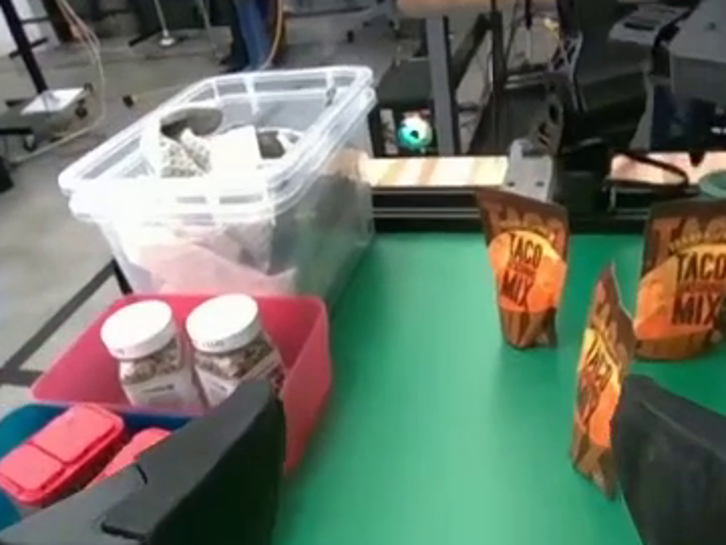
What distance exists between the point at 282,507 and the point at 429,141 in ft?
6.19

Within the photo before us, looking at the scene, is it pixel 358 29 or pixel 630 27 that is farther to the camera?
pixel 358 29

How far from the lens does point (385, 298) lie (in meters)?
0.59

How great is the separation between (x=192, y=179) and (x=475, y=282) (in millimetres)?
269

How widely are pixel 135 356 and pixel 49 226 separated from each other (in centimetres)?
276.0

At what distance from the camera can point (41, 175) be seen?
3412 millimetres

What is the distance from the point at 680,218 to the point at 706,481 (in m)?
0.38

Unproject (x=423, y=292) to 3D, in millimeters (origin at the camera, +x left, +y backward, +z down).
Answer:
(-55, -593, 19)

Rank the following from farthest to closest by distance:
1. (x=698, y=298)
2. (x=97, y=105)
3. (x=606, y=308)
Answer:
1. (x=97, y=105)
2. (x=698, y=298)
3. (x=606, y=308)

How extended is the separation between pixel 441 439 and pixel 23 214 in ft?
10.05

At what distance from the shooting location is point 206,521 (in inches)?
2.77

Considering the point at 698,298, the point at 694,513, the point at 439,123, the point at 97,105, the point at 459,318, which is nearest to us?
the point at 694,513

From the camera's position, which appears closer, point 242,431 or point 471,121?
point 242,431

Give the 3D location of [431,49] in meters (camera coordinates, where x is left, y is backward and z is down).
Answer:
(-0.205, -1.951, -0.661)

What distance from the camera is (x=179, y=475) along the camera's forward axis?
7.0 cm

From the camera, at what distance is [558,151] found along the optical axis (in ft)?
1.98

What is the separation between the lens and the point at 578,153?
23.85 inches

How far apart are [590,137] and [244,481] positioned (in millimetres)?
574

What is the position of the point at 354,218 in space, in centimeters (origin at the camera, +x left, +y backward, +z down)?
(0.7, -62.0, -5.1)

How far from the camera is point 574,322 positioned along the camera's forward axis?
1.707 feet

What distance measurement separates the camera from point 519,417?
445 mm

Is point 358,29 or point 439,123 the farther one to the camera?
point 358,29

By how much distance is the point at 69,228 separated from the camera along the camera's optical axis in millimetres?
2826
